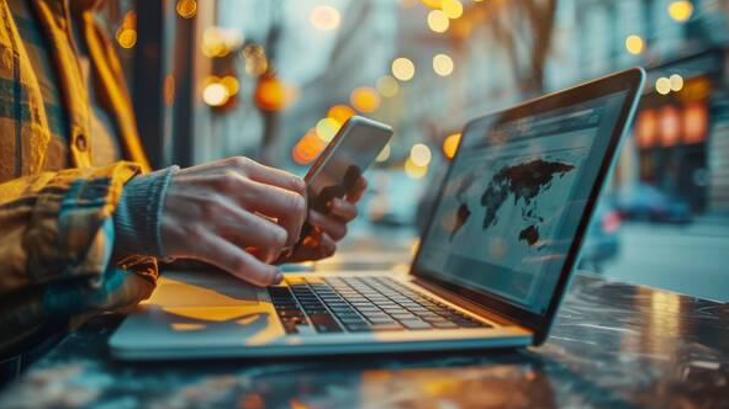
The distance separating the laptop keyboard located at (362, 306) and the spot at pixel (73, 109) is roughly 32.1 cm.
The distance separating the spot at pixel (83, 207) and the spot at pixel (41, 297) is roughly 5.2 cm.
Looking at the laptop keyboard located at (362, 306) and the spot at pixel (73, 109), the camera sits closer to the laptop keyboard located at (362, 306).
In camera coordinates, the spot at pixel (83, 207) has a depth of 31.7 cm.
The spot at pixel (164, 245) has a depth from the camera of 34.2 cm.
